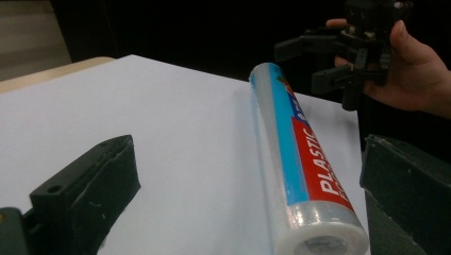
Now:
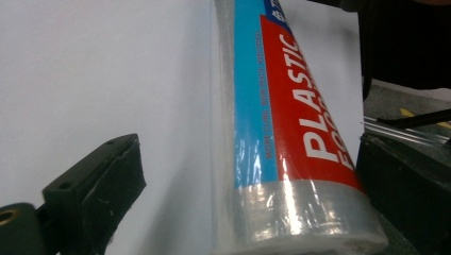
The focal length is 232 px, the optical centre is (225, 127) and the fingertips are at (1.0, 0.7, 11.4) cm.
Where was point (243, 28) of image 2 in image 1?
[281, 124]
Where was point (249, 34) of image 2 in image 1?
[285, 128]
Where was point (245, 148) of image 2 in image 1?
[289, 188]
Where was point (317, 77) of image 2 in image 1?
[328, 154]
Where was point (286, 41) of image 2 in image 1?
[307, 132]
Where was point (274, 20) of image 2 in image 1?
[299, 120]
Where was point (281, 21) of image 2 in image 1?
[303, 120]
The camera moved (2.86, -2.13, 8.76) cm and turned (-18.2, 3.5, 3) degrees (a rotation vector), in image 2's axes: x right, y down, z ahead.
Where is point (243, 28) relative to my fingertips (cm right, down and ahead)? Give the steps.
In image 1: (281, 124)
Lens distortion: small
With the camera's turn undone = (281, 124) rotated by (18.2, -3.5, -3) degrees = (267, 45)
Disparity in x = 267 − 243 = 24 px
Pixels from centre = 267 − 225 = 42 px
Depth = (focal length × move right − pixels from centre × move ahead) / disparity = (232 × 2.86 − 42 × 8.76) / 24 = (663.52 − 367.92) / 24 = 295.6 / 24 = 12.3 cm
Right of the camera = (x − centre x) × depth / focal length = (243 − 225) × 12.3 / 232 = 1.0 cm
Down from the camera = (y − centre y) × depth / focal length = (28 − 127) × 12.3 / 232 = -5.2 cm
Offset = (right, down, depth) − fingertips = (1.0, -5.2, 12.3) − (1.0, 0.7, 11.4) = (0.0, -5.9, 0.9) cm
Between the fingers? no
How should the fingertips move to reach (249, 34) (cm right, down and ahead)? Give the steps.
In image 1: (285, 128)
Lens distortion: small
With the camera's turn undone = (285, 128) rotated by (18.2, -3.5, -3) degrees = (271, 49)
Disparity in x = 271 − 249 = 22 px
Pixels from centre = 271 − 225 = 46 px
Depth = (focal length × move right − pixels from centre × move ahead) / disparity = (232 × 2.86 − 46 × 8.76) / 22 = (663.52 − 402.96) / 22 = 260.56 / 22 = 11.8 cm
Right of the camera = (x − centre x) × depth / focal length = (249 − 225) × 11.8 / 232 = 1.2 cm
Down from the camera = (y − centre y) × depth / focal length = (34 − 127) × 11.8 / 232 = -4.7 cm
Offset = (right, down, depth) − fingertips = (1.2, -4.7, 11.8) − (1.0, 0.7, 11.4) = (0.2, -5.4, 0.4) cm
Between the fingers? no
